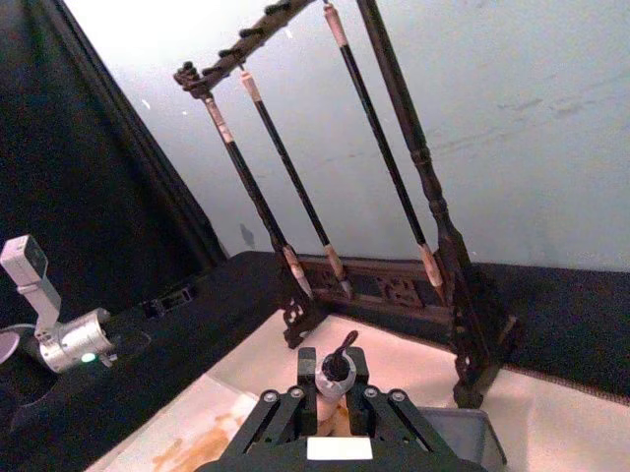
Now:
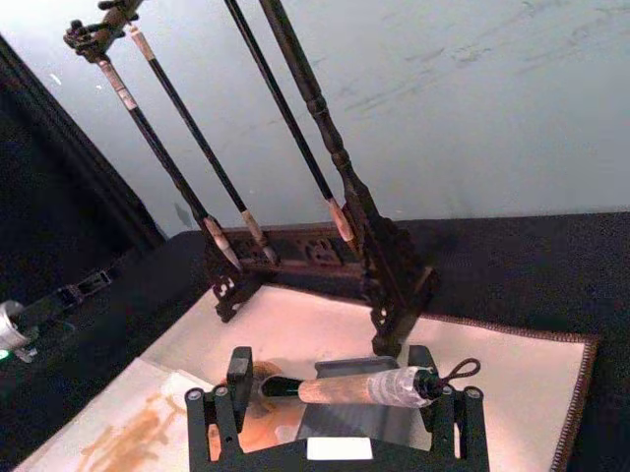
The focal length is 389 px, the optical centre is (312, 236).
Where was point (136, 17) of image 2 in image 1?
[244, 61]
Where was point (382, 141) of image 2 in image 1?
[464, 183]
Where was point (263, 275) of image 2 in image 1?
[330, 305]
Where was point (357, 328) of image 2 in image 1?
[433, 372]
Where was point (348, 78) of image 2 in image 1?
[435, 121]
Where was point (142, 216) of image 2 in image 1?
[207, 233]
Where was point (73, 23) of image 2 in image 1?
[185, 64]
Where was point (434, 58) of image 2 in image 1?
[530, 108]
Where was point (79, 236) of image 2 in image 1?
[149, 248]
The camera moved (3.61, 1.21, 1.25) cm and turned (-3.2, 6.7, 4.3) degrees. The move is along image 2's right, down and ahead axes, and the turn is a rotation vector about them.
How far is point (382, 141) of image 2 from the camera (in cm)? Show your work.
Same point in image 1: (464, 183)
Lens distortion: small
With the camera's turn undone = (464, 183) rotated by (3.2, -6.7, -4.3) degrees = (410, 154)
Disparity in x = 410 - 382 = 28 px
Pixels from centre = 410 - 312 = 98 px
Depth = (focal length * move right - pixels from centre * move ahead) / disparity = (389 * 3.61 - 98 * 1.25) / 28 = (1404.29 - 122.5) / 28 = 1281.79 / 28 = 45.8 cm
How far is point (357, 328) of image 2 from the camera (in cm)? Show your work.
Same point in image 1: (433, 372)
Lens distortion: small
With the camera's turn undone = (433, 372) rotated by (3.2, -6.7, -4.3) degrees = (392, 337)
Disparity in x = 392 - 357 = 35 px
Pixels from centre = 392 - 312 = 80 px
Depth = (focal length * move right - pixels from centre * move ahead) / disparity = (389 * 3.61 - 80 * 1.25) / 35 = (1404.29 - 100) / 35 = 1304.29 / 35 = 37.3 cm
